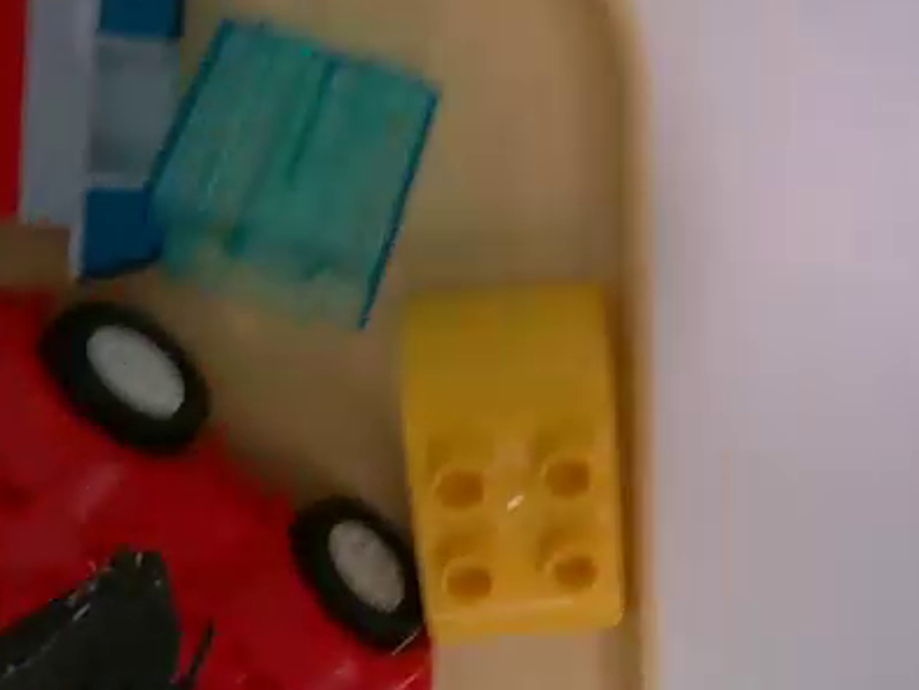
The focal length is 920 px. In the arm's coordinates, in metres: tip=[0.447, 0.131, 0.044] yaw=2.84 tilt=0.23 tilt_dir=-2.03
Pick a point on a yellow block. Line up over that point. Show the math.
Yellow block: pixel (515, 459)
Where the gripper would land: (547, 428)
Offset right in the image ~ -0.005 m
Offset up in the image ~ -0.005 m
Image right, in the arm's axes = (cos(yaw), sin(yaw)) = (cos(2.84), sin(2.84)) = (-0.955, 0.297)
Image up, in the arm's axes = (-sin(yaw), cos(yaw)) = (-0.297, -0.955)
Move = offset right * image right + offset up * image up = -0.005 * (-0.955, 0.297) + (-0.005) * (-0.297, -0.955) = (0.006, 0.003) m
Goal = tip + move = (0.447, 0.131) + (0.006, 0.003) = (0.453, 0.134) m
Length of the move = sqrt(0.006**2 + 0.003**2) = 0.007 m
Lined up already (within 0.02 m)? 0.007 < 0.02, so yes
